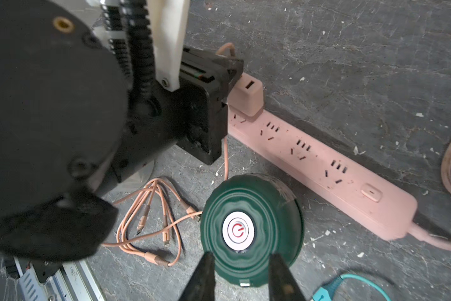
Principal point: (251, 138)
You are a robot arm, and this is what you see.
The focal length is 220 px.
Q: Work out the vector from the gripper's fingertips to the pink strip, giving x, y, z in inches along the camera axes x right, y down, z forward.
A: (3.4, -1.0, 4.9)
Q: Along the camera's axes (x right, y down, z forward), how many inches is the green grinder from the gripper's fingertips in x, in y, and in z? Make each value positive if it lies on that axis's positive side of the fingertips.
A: (0.6, -0.1, 2.6)
